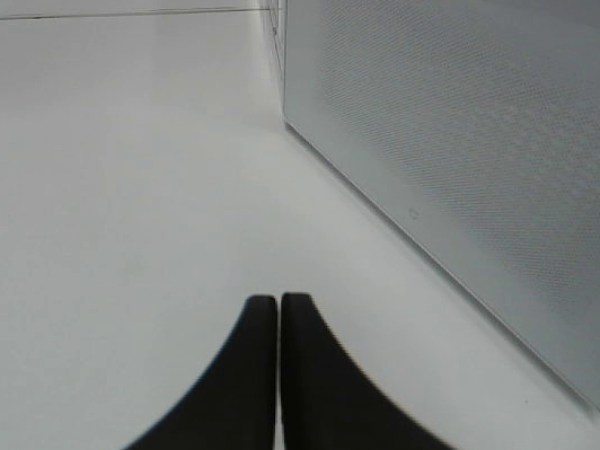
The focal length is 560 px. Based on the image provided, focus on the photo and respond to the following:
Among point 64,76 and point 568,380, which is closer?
point 568,380

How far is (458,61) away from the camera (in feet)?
1.053

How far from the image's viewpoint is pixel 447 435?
363 mm

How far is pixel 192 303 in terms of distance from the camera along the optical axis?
414 mm

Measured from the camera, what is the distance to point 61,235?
0.450 metres

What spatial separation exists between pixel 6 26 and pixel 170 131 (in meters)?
0.285

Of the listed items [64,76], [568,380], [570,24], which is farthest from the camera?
[64,76]

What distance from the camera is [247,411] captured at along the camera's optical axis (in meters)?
0.076

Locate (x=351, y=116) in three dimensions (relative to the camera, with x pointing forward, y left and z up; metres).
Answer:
(0.437, -0.041, 0.086)

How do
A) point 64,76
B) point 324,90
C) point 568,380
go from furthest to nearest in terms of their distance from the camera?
point 64,76 → point 324,90 → point 568,380

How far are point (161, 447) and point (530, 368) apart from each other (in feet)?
1.236

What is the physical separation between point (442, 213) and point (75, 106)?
0.380 metres

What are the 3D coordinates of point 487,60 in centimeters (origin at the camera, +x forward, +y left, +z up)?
(30.4, -10.2, 9.0)

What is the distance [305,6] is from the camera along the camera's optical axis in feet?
1.401

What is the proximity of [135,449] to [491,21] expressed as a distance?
28.6 centimetres

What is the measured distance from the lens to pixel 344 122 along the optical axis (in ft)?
1.475

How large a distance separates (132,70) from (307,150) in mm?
224

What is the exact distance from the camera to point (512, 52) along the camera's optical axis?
28.9cm

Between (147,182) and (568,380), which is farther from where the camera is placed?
(147,182)

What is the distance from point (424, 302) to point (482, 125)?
0.150 m

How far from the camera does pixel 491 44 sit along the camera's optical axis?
0.975 ft

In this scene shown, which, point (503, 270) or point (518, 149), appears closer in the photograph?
point (518, 149)

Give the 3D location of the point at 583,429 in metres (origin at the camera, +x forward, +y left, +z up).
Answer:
(0.370, -0.178, -0.128)
